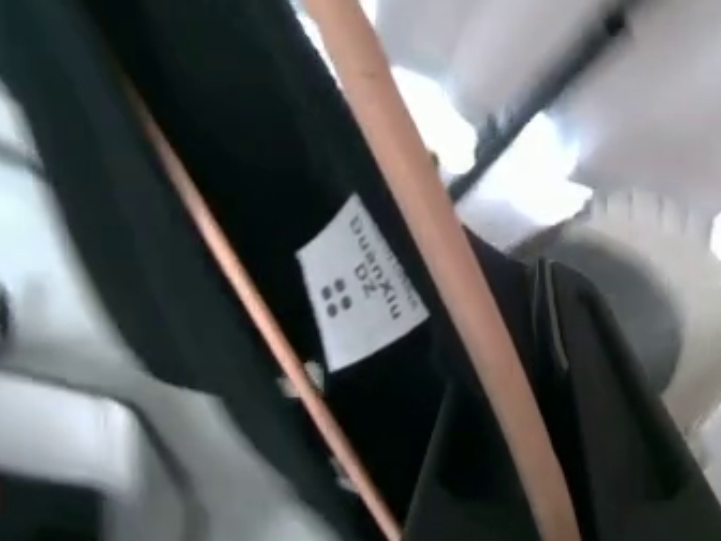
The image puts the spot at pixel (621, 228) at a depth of 84.9 cm.
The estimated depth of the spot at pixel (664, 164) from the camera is 125.0 cm.
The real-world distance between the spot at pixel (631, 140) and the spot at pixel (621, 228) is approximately 44.5 cm.
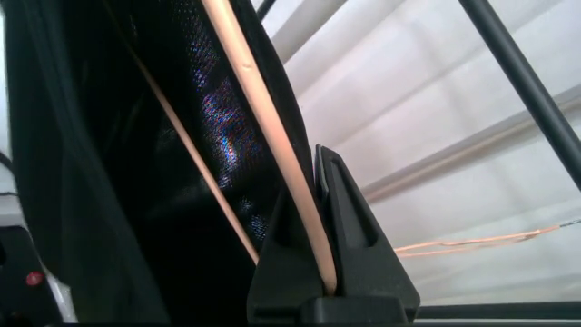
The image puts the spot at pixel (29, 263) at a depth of 68.4 cm.
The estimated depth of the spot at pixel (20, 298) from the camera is 65.8 cm.
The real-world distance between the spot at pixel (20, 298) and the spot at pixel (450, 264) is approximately 110.4 cm.
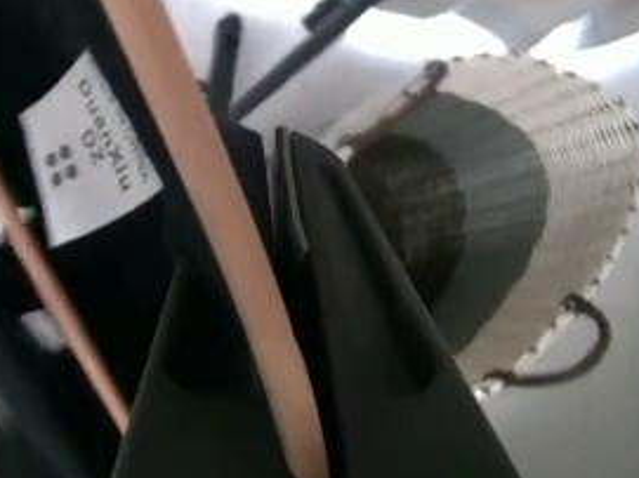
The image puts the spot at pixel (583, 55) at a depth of 156.0 cm.
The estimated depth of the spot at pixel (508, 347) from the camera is 89.0 cm.
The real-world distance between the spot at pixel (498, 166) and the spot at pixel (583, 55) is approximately 57.4 cm.
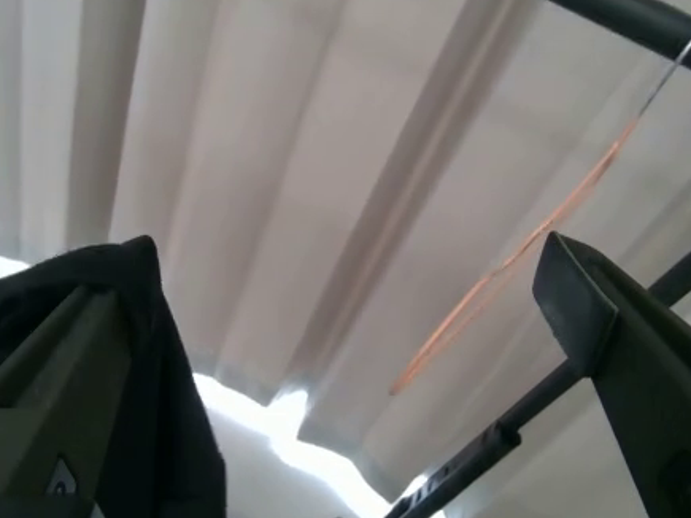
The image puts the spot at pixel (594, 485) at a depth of 101.5 cm.
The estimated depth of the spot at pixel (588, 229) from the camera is 79.4 cm.
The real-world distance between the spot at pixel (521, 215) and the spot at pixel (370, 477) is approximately 77.4 cm.
